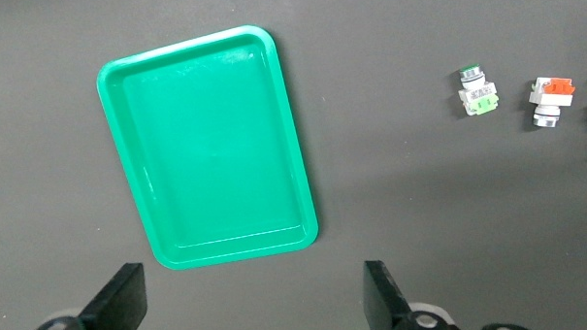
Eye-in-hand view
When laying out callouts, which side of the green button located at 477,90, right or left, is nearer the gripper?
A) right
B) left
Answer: B) left
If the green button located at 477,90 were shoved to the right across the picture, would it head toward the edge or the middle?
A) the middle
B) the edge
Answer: B) the edge
